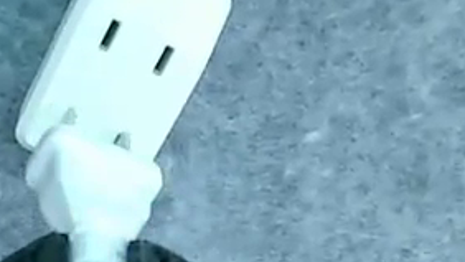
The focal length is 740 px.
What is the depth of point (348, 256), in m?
0.195
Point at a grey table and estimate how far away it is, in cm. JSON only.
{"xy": [464, 145], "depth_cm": 18.0}
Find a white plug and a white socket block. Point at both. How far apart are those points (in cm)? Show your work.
White plug: pixel (93, 188), depth ~ 13.5 cm
White socket block: pixel (129, 55), depth ~ 14.8 cm
Offset in the image plane ~ 2.6 cm
Depth offset = 14.8 - 13.5 = 1.3 cm
Straight-line distance = sqrt(offset in the image plane**2 + depth offset**2) = sqrt(2.6**2 + 1.3**2) = 2.9 cm
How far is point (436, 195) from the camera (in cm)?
18.6
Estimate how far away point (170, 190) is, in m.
0.184
